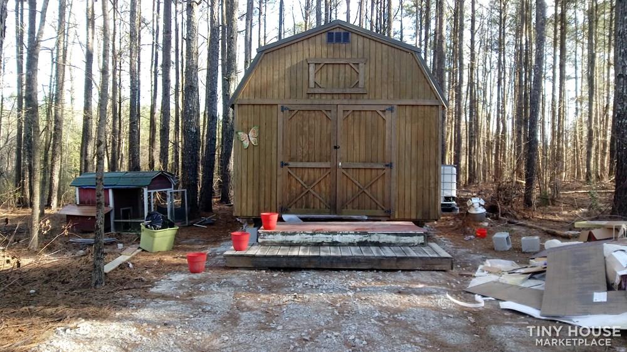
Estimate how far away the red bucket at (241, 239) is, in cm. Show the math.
Edge pixels: (240, 230), (240, 251)
Real span ≈ 30.1 cm
Span in pixels = 251 - 230 = 21 px
Focal length ≈ 400 px
Depth = focal length * real span / span in pixels = 400 * 30.1 / 21 = 573.3 cm
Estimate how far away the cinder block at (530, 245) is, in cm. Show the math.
Edge pixels: (520, 244), (540, 244)
Real span ≈ 32.7 cm
Span in pixels = 540 - 520 = 20 px
Depth = focal length * real span / span in pixels = 400 * 32.7 / 20 = 654.0 cm
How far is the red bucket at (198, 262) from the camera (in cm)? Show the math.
Edge pixels: (197, 251), (196, 273)
Real span ≈ 29.5 cm
Span in pixels = sqrt((197 - 196)^2 + (273 - 251)^2) = 22 px
Depth = focal length * real span / span in pixels = 400 * 29.5 / 22 = 536.4 cm
